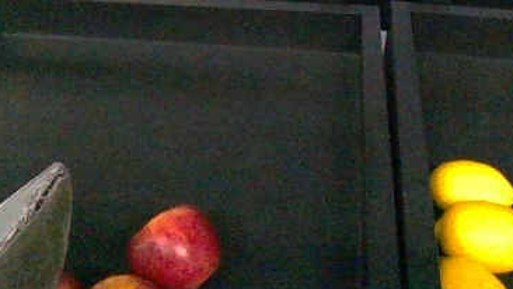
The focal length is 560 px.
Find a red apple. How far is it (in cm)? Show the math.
Position in the image: (173, 250)
Edge pixels: (149, 280), (209, 219)
Size in the image = √((209 - 149)² + (280 - 219)²) = 86 px
Real size ≈ 7.7 cm
Distance = focal length · real size / size in the image = 560 · 7.7 / 86 = 50.1 cm
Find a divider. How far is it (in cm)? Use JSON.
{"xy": [387, 142], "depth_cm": 61.2}
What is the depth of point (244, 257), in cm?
54.8
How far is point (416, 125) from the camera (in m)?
0.628
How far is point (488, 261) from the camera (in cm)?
50.7
